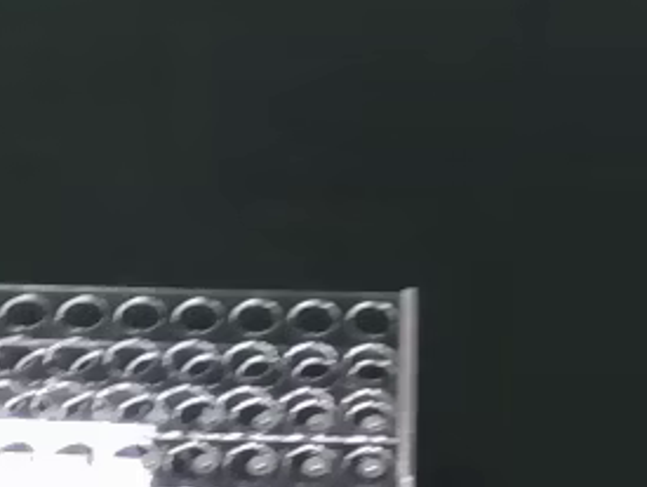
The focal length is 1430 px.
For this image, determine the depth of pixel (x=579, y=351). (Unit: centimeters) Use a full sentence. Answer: The z-distance from the camera to pixel (x=579, y=351) is 67.0 centimeters.
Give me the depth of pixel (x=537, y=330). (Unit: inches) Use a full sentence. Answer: Along the camera's viewing axis, pixel (x=537, y=330) is 26.8 inches out.
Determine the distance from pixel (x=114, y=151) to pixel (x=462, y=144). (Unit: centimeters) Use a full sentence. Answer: The distance from pixel (x=114, y=151) to pixel (x=462, y=144) is 19.0 centimeters.
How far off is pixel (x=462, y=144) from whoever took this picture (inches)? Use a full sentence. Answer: From the lens, pixel (x=462, y=144) is about 31.0 inches away.
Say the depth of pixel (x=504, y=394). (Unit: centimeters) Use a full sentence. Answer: The camera is separated from pixel (x=504, y=394) by 65.1 centimeters.
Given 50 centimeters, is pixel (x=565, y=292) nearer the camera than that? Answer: no
